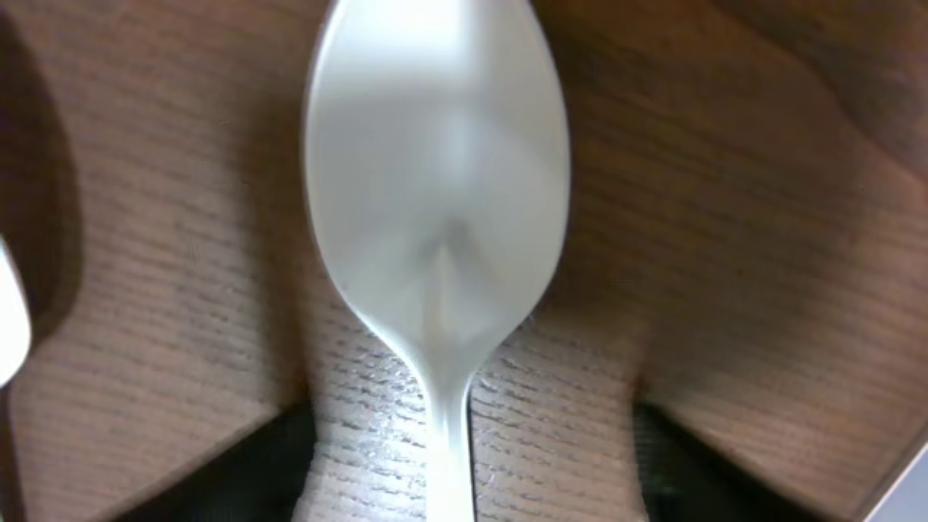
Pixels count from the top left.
**how to center the jaws on the white spoon at 437,151? left or right, up or down, how much**
Just 0.4 cm to the left and 5.6 cm up.

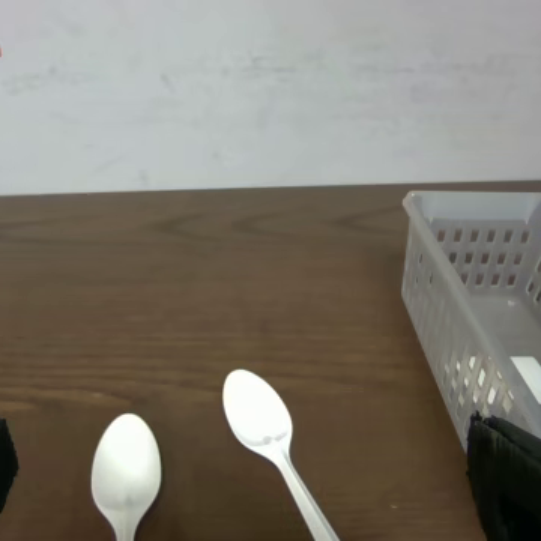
**how to center the jaws on the white spoon at 126,468? left or right, up or down, how much**
Just 6.0 cm to the left and 14.5 cm down.

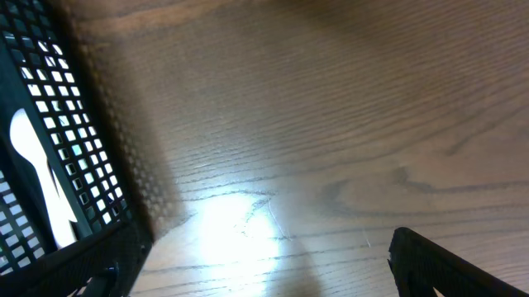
**how to center the jaws on the black basket at 43,87? left or right, up or down, how much**
Just 16.2 cm to the left and 3.0 cm up.

